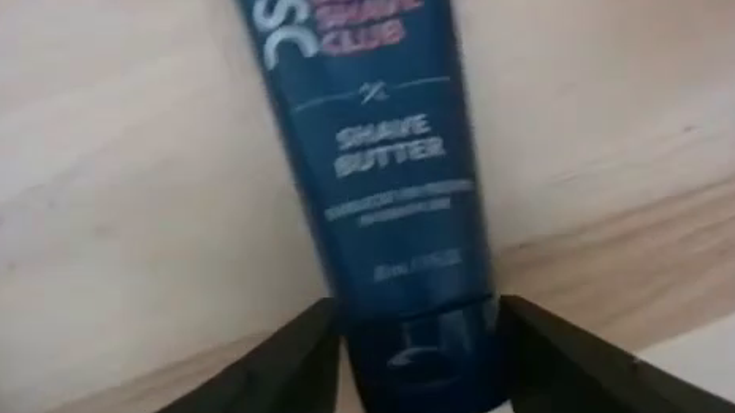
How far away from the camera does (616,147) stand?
0.366ft

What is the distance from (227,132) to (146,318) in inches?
1.74

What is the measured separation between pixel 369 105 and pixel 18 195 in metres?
0.080

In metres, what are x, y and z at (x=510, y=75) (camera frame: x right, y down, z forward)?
(0.031, -0.028, 0.111)

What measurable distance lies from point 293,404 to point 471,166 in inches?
1.96

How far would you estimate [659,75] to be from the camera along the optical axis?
111mm

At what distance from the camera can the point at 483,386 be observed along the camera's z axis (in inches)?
3.58

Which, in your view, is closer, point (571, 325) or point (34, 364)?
point (571, 325)

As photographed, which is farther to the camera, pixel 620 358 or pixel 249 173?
pixel 249 173

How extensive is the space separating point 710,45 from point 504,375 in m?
0.085

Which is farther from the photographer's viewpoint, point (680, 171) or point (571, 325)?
point (680, 171)

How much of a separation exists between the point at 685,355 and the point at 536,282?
0.128 ft

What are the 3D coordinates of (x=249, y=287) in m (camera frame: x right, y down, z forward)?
(-0.026, 0.018, 0.111)

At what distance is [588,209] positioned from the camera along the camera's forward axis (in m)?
0.112

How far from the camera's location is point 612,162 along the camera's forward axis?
0.112m

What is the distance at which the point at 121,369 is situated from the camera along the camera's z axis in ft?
0.366

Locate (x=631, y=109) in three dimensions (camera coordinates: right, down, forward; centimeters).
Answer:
(5.8, -2.1, 11.1)

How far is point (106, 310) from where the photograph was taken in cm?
11.1

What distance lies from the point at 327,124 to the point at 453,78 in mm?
23

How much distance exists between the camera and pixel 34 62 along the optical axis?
0.109 m

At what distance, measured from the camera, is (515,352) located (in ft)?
0.304
